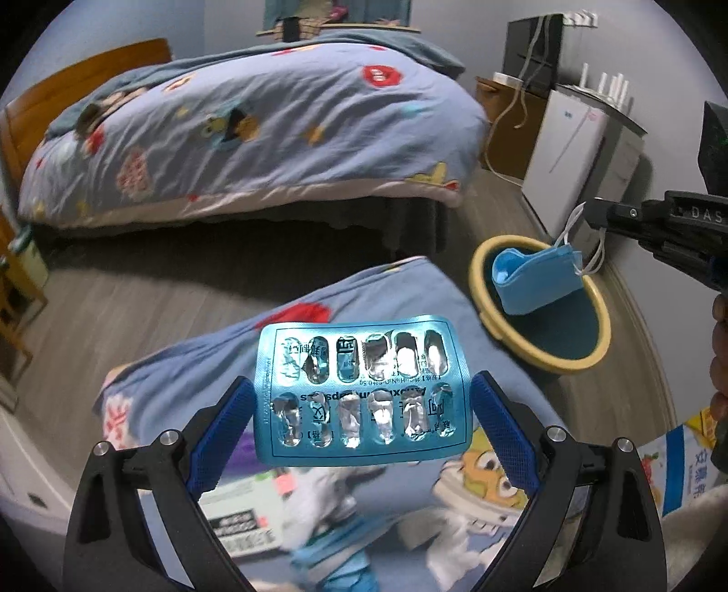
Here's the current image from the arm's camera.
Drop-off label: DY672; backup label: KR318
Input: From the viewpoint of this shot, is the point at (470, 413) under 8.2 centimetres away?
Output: No.
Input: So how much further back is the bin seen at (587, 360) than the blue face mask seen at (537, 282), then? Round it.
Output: 9 centimetres.
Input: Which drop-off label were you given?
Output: DY672
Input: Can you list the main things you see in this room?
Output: A bed, a blister pack, a yellow-rimmed bin, face masks, crumpled tissues, a carton and a brown cabinet.
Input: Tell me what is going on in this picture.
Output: In a bedroom, a gripper holds a blue blister pack over a cloth strewn with used tissues and other items, while another gripper on the right has a blue face mask hanging over a bin.
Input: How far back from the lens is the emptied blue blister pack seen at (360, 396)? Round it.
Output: 11 centimetres.
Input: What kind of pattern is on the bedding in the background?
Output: It has colourful cartoon-style pictures printed on a pale blue background.
